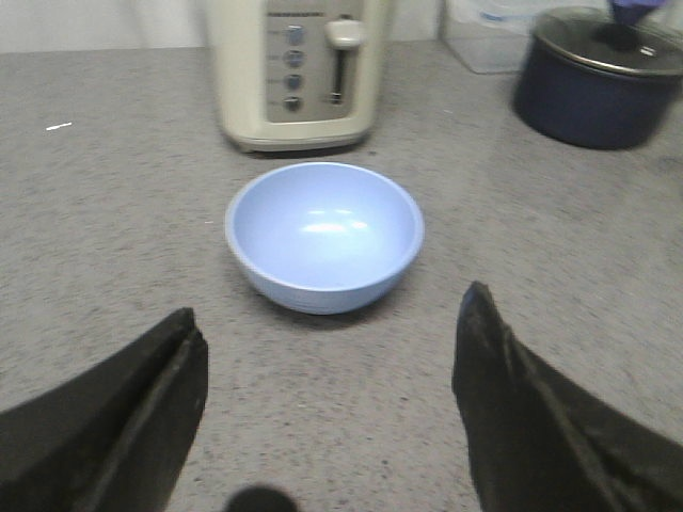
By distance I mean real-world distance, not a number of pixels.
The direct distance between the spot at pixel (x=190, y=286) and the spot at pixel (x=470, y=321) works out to 30.7 cm.
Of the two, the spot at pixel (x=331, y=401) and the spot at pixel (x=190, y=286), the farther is the spot at pixel (x=190, y=286).
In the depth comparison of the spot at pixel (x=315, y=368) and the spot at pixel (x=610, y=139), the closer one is the spot at pixel (x=315, y=368).
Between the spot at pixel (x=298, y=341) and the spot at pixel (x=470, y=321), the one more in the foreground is the spot at pixel (x=470, y=321).
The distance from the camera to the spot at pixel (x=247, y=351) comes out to 34.4 cm.
